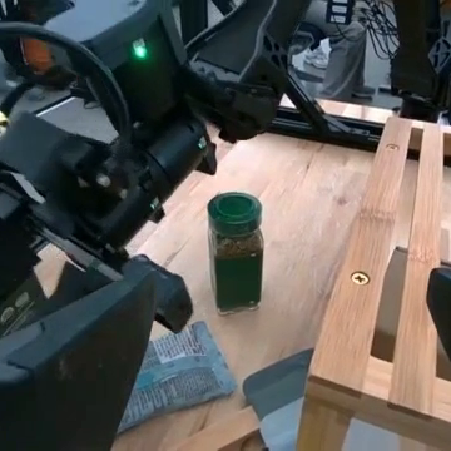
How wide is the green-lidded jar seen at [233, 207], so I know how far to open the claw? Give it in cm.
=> It measures about 4.4 cm.
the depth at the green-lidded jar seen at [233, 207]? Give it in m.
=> About 0.334 m from the camera.
